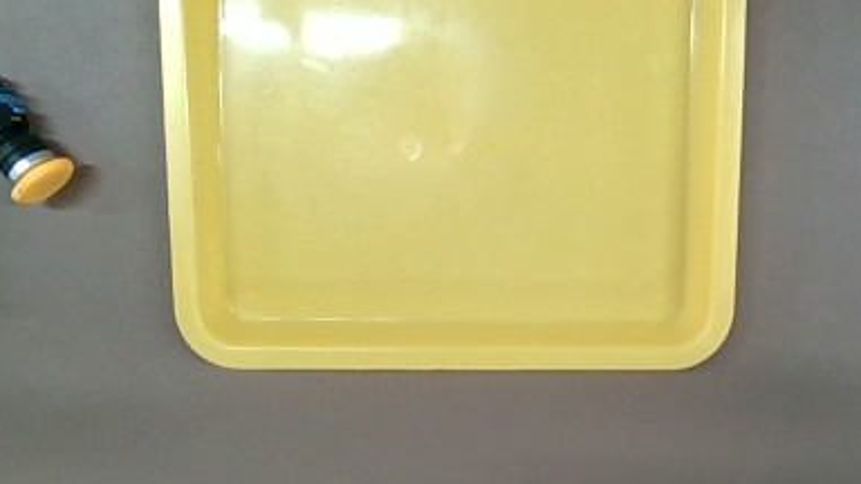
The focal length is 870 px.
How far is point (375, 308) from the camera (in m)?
0.545
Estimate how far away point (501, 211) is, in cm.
53.7
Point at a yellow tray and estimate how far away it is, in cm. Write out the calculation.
Location: (451, 124)
Edge pixels: (167, 138), (738, 138)
Size in the image = 738 − 167 = 571 px
Real size ≈ 33.6 cm
Depth = focal length × real size / size in the image = 870 × 33.6 / 571 = 51.2 cm
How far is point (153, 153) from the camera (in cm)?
53.0
